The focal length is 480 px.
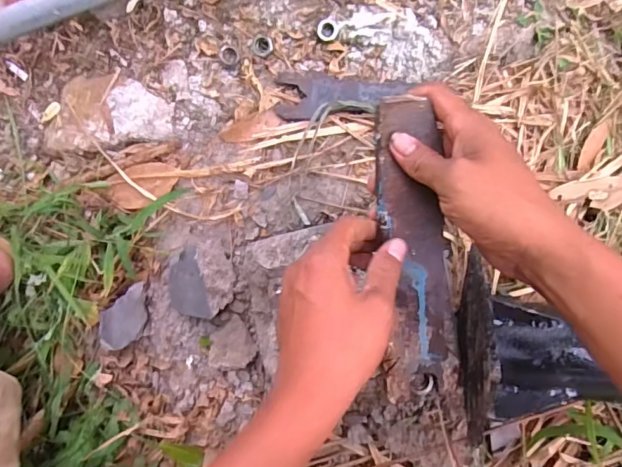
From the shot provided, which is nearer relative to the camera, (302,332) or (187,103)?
(302,332)

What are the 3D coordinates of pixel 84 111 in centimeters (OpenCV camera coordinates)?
(-28.1, -15.1, 59.5)

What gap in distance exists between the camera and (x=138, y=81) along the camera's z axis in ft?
1.95

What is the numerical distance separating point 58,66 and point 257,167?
28.1cm

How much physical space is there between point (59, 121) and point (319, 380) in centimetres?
50.6

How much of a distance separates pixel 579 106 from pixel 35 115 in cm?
65.5

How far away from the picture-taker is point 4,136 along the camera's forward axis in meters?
0.61

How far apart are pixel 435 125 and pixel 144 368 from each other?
0.47m

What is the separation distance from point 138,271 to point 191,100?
226mm

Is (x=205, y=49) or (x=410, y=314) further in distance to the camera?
(x=205, y=49)

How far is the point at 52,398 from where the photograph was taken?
0.58 metres

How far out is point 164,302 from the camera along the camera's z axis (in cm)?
60.9

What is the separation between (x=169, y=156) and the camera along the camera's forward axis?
1.974 feet

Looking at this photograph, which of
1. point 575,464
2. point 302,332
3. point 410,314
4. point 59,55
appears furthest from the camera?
point 59,55

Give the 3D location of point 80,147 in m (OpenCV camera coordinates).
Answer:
(-0.288, -0.107, 0.600)

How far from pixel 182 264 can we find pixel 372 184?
301mm

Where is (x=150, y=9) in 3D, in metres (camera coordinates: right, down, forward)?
(-0.196, -0.273, 0.586)

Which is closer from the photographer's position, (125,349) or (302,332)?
(302,332)

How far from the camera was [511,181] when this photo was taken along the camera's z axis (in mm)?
290

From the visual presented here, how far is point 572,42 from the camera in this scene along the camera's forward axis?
0.54m

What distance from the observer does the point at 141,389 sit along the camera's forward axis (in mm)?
611

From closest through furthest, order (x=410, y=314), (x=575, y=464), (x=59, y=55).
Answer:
1. (x=410, y=314)
2. (x=575, y=464)
3. (x=59, y=55)

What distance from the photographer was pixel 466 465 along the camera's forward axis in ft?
1.70
